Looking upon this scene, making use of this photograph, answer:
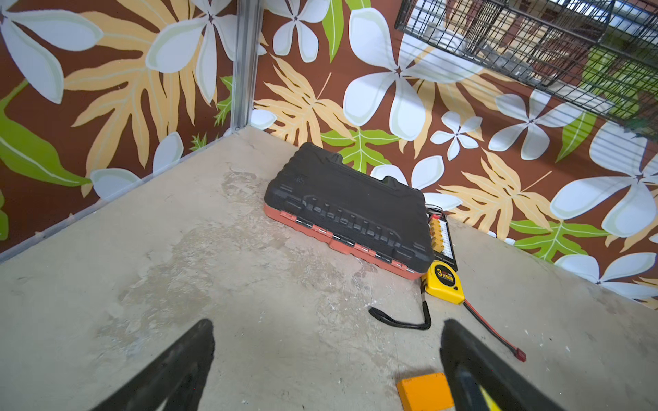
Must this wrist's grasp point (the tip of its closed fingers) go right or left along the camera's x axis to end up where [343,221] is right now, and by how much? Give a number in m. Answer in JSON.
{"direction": "right", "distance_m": 0.024}

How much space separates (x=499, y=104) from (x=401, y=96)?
0.187 metres

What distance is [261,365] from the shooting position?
8.90 inches

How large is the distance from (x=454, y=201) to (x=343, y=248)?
0.375 m

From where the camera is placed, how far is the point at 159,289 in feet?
0.807

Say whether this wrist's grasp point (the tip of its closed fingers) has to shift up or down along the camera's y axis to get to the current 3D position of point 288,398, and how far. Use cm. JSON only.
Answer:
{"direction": "down", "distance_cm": 11.9}

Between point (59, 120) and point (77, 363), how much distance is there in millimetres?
243

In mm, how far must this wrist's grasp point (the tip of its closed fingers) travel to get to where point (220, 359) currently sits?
184

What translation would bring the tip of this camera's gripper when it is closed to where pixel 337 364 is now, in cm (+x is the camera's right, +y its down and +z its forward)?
(1.1, 11.1, 15.3)

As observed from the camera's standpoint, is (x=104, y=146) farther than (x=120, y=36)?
Yes

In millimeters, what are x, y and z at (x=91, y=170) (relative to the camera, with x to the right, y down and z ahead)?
(-324, -41, 316)

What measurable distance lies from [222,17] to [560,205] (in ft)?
2.594

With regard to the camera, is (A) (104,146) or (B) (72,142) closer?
(B) (72,142)

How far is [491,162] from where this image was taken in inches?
20.03

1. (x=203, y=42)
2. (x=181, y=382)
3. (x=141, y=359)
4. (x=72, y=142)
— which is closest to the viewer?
(x=181, y=382)

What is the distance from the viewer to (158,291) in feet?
0.802

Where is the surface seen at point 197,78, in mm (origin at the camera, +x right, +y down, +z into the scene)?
(-244, -218, 435)

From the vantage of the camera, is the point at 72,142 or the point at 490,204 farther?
the point at 490,204

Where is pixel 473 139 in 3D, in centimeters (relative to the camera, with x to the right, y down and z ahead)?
(31.4, -12.6, 49.7)

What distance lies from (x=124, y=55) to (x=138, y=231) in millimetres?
214

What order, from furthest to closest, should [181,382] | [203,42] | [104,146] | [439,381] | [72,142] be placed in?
[203,42] → [104,146] → [72,142] → [439,381] → [181,382]

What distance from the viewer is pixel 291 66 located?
20.55 inches

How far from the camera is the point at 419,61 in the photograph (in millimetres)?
454

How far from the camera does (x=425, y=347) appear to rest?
29.3 cm

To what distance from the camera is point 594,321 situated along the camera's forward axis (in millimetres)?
438

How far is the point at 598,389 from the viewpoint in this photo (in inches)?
12.92

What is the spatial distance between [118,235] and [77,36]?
205mm
